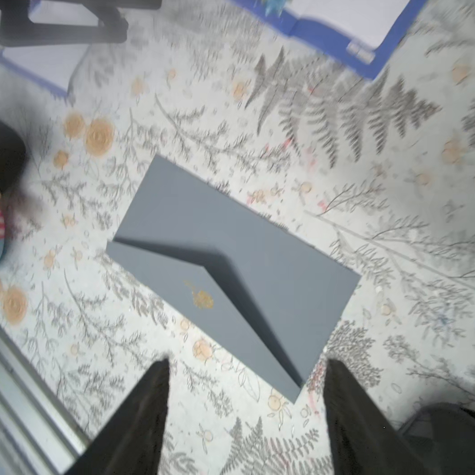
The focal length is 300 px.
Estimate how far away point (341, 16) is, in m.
0.26
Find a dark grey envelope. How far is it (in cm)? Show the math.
Location: (192, 243)
Edge pixels: (124, 217), (328, 339)
Apparent size = √((328 - 124)² + (339 - 217)²) = 238 px
Physical size ≈ 21.9 cm
Distance = focal length × physical size / apparent size = 300 × 21.9 / 238 = 27.6 cm
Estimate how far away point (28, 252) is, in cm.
34.6
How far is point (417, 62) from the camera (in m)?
0.24
